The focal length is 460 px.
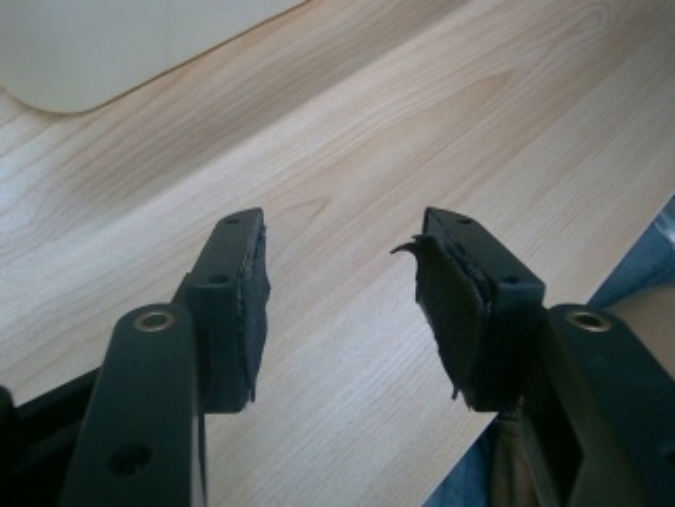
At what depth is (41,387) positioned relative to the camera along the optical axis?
15.3cm

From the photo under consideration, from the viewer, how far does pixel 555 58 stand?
0.289m

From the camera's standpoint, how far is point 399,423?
0.642 ft

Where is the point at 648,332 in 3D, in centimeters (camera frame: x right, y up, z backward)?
(18.3, -4.7, -27.9)

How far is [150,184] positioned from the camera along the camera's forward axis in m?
0.184

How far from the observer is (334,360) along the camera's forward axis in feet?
0.632

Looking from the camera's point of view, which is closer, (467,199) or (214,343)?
(214,343)

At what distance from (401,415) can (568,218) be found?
14.6 cm

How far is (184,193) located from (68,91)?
5.6 centimetres

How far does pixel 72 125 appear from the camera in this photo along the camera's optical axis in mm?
179

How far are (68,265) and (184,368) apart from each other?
130 millimetres

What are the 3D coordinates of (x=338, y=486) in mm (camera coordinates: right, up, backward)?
(0, -92, -180)

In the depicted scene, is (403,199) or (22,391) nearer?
(22,391)

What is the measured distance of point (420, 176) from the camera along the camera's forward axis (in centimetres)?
23.2

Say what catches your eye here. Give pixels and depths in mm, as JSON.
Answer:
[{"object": "box", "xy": [74, 53], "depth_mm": 145}]

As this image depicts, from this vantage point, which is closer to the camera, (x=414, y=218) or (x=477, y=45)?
(x=414, y=218)

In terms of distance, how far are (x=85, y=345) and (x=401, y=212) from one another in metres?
0.147

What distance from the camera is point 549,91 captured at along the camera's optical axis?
0.279m
